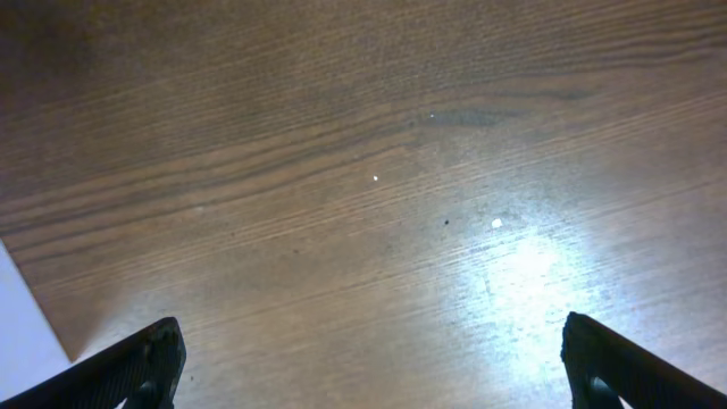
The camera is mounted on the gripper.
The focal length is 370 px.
Distance from camera to the point at (x=452, y=148): does it exceed 10 cm? Return a boolean. Answer: True
Report the depth value at the point at (x=406, y=333). Use centimeters. Number only. Answer: 23.8
Give me the depth of the point at (x=713, y=241). Use centimeters. Number only. Answer: 23.9
Camera-to-point at (x=324, y=199) range, in centimeters? Number only. Answer: 21.1
Say which is nearer to the lens: the point at (x=601, y=389) or the point at (x=311, y=26). Answer: point at (x=601, y=389)
